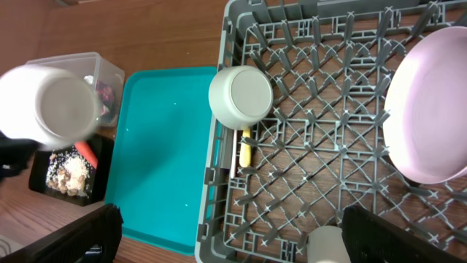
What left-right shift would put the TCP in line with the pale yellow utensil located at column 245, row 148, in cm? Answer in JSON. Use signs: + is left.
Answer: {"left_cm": -2.4}
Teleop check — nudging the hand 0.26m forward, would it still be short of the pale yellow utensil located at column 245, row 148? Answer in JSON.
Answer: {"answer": true}
